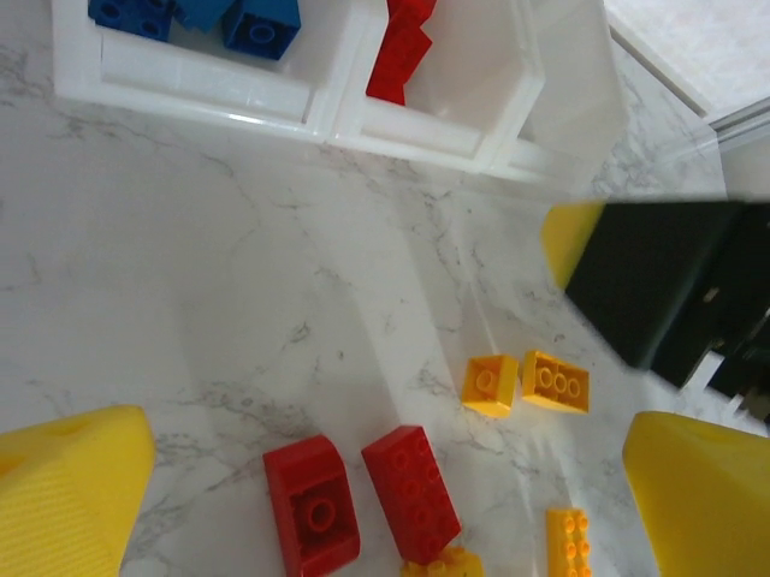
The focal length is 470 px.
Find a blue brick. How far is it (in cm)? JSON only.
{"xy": [201, 18], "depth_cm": 22.6}
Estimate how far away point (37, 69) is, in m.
0.205
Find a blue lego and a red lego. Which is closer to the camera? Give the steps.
Blue lego: pixel (260, 27), depth ~ 24.7 cm
Red lego: pixel (319, 537), depth ~ 21.2 cm
Comparison: 21.2 < 24.7
Closer to the camera: red lego
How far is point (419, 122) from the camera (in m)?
0.270
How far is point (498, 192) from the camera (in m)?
0.372
